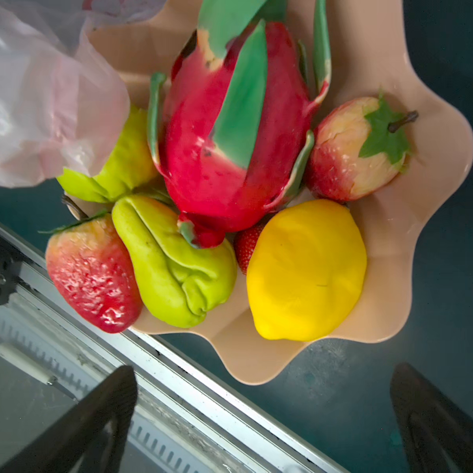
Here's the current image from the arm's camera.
> In terms of the image's left and right, which way does the bowl at (373, 67) go to reach the plastic bag at (2, 102)?
left
> For a robot that picked up the plastic bag at (2, 102), which way would it carry it to reach the dragon fruit at (231, 153), left or right in the frame?
right
> Depth from the camera, the plastic bag at (2, 102) as reference: is the bowl at (373, 67) closer or farther?
farther
> Does sliding the plastic bag at (2, 102) across to the dragon fruit at (231, 153) bring it closer to the camera or take it farther from the camera?
farther
